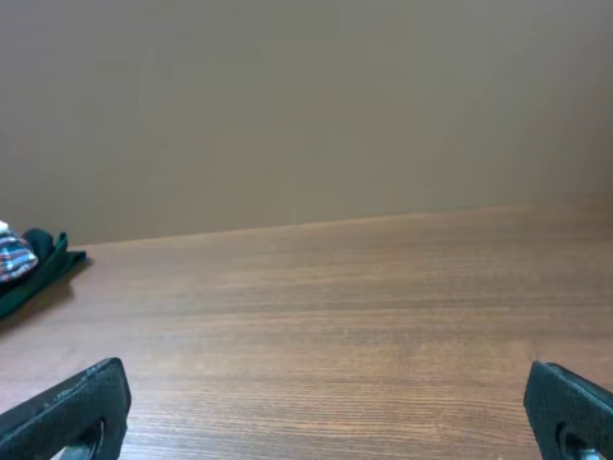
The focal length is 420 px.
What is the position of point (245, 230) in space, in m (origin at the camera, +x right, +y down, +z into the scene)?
(-0.098, 0.001, 0.690)

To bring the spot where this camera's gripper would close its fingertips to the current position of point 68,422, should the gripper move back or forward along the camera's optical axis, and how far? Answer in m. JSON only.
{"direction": "back", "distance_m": 0.019}

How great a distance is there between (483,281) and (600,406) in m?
0.383

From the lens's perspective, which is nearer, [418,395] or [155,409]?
[418,395]

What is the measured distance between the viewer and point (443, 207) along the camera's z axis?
602 mm

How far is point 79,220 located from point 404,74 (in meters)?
0.617

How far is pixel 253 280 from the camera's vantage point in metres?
0.537

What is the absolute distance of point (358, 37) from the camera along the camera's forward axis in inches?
20.73

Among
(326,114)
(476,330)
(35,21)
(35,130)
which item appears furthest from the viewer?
(35,130)

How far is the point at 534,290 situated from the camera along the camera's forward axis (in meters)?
0.393

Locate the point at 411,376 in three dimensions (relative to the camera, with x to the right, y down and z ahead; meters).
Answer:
(0.087, 0.120, 0.333)

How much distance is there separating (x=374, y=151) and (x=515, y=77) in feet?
0.667

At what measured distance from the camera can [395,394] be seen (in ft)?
1.053

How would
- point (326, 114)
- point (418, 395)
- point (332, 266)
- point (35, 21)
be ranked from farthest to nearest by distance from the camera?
point (35, 21) → point (326, 114) → point (332, 266) → point (418, 395)

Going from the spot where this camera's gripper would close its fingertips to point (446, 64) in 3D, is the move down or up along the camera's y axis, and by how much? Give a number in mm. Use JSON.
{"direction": "up", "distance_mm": 246}

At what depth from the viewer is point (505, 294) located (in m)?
0.397

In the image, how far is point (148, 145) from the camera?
67.1 cm

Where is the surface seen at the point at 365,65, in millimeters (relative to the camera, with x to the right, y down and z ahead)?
(79, -216, 540)

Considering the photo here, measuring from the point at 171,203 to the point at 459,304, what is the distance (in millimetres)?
502

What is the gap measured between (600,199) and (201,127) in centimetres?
57.5

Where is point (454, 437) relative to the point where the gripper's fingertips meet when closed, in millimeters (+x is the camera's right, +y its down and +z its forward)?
(94, 107, 181)

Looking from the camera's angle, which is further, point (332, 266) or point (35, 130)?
point (35, 130)

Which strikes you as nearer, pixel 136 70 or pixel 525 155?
pixel 525 155

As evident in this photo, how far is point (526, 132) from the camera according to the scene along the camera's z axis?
528mm

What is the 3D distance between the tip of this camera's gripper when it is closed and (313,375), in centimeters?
28.2

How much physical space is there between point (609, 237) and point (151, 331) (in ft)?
1.746

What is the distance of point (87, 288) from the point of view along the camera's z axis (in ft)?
2.047
